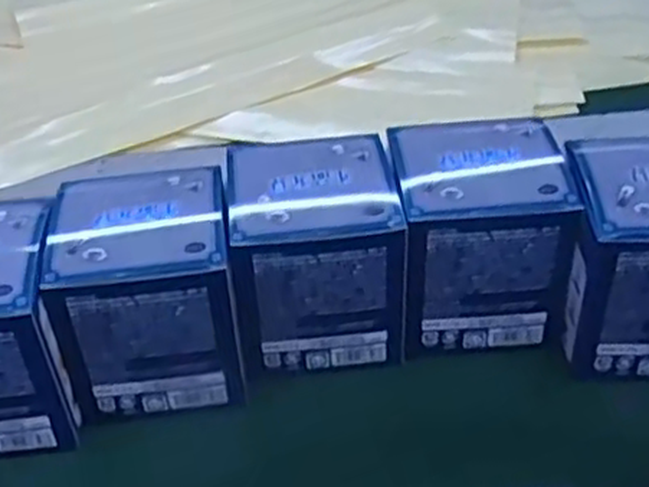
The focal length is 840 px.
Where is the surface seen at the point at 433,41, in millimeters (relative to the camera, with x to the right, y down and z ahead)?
(83, -154, 640)

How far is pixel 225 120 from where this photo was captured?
1.984ft

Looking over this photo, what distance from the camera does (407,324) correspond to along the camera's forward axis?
0.42 metres

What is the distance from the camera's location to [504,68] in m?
0.62

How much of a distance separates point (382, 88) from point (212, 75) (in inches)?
5.07

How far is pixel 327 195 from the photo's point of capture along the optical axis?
0.39 metres

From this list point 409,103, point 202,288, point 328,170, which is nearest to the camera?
point 202,288

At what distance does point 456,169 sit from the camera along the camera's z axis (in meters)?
0.40

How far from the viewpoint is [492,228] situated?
0.39 metres

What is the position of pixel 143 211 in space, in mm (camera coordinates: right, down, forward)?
(-84, -15, 386)

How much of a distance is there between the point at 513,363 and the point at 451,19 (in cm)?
33.8

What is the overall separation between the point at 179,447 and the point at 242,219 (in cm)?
13.8

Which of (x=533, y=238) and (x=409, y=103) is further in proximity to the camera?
(x=409, y=103)

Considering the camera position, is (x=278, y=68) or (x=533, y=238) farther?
(x=278, y=68)

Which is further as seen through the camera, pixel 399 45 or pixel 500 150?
pixel 399 45

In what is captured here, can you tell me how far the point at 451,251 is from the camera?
1.291ft

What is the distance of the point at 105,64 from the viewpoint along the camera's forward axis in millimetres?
669

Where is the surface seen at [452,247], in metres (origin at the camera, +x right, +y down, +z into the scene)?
(0.060, 0.002, 0.392)

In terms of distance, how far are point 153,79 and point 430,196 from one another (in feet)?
1.08

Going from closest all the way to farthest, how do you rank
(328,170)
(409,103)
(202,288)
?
(202,288) → (328,170) → (409,103)

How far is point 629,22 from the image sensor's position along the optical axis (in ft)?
2.18

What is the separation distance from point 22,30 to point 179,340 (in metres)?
0.44

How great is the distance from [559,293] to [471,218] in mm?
67
